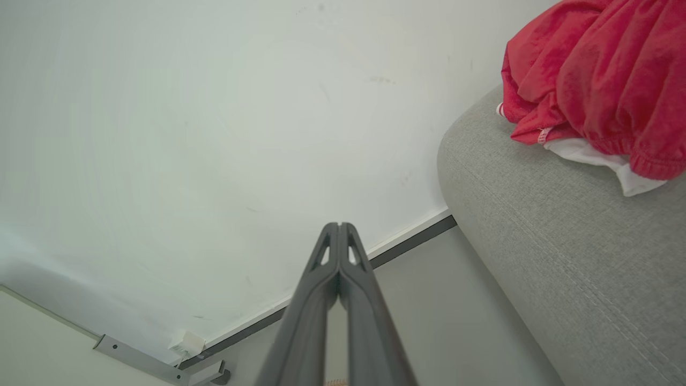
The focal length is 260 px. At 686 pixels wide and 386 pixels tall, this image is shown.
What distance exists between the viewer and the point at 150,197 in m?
0.640

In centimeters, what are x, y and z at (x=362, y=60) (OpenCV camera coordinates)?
(4.4, -29.5, 49.0)

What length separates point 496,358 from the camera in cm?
45.2

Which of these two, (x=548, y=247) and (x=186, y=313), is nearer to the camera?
(x=548, y=247)

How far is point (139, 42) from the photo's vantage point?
46.3cm

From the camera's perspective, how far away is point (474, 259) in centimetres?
60.9

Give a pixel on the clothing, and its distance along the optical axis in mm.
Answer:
[595,80], 157 mm

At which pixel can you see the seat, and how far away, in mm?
[563, 257], 201 mm

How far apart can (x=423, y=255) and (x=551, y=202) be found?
50.7 centimetres

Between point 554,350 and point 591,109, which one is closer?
point 591,109

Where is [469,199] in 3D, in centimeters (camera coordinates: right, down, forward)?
(16.9, -2.1, 33.4)

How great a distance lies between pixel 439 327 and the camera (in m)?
0.555

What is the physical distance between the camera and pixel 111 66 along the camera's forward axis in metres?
0.482

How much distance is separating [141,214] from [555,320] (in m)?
0.834

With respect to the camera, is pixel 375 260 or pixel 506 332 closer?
pixel 506 332

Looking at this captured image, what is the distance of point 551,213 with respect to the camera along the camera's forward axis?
219mm

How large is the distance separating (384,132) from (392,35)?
0.585 feet

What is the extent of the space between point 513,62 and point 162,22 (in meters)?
0.560

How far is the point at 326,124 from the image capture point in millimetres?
555
